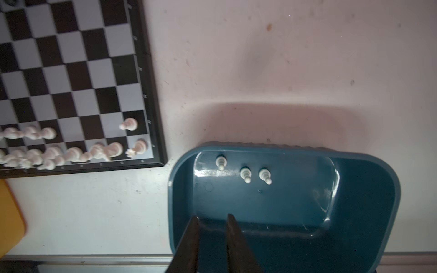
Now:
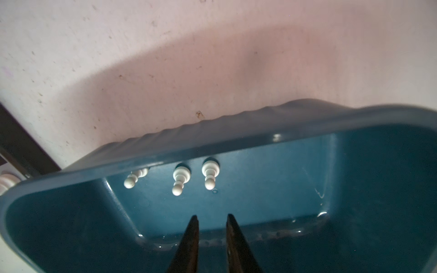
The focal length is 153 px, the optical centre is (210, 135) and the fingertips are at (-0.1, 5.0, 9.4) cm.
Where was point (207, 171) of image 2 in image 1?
[264, 174]
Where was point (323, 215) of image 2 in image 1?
[323, 227]
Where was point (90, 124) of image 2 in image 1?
[203, 127]
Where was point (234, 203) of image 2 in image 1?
[268, 204]
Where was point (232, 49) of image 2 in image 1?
[297, 114]
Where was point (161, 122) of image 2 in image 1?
[245, 138]
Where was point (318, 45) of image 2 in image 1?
[336, 124]
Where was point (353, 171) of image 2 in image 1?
[347, 195]
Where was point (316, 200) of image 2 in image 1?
[320, 215]
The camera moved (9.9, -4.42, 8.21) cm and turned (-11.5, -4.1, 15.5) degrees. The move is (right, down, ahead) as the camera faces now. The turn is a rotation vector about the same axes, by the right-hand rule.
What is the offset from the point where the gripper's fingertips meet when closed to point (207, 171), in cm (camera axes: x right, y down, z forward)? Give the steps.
In image 1: (264, 174)
Lens distortion: small
With the camera's turn undone = (264, 174) rotated by (11.5, 4.1, -15.5) degrees = (280, 126)
Parallax in x = 280 - 207 = 73 px
Pixels from centre = 280 - 210 = 70 px
Depth = (focal length × move right - pixels from centre × move ahead) / parallax = (153 × 9.9 - 70 × 8.21) / 73 = (1514.7 - 574.7) / 73 = 940 / 73 = 12.9 cm
Right of the camera ≈ -0.3 cm
Down from the camera ≈ 2.8 cm
Offset = (right, down, depth) - fingertips = (-0.3, 2.8, 12.9) - (-0.1, 5.0, 9.4) = (-0.2, -2.2, 3.5) cm
Between the fingers? no
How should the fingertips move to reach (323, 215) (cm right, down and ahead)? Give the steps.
In image 1: (323, 227)
Lens distortion: small, but non-square pixels can throw off triangulation
Estimated depth ≈ 15.6 cm
Right of the camera ≈ 11.5 cm
Down from the camera ≈ 7.6 cm
Offset = (right, down, depth) - fingertips = (11.5, 7.6, 15.6) - (-0.1, 5.0, 9.4) = (11.6, 2.6, 6.2) cm
Between the fingers? no
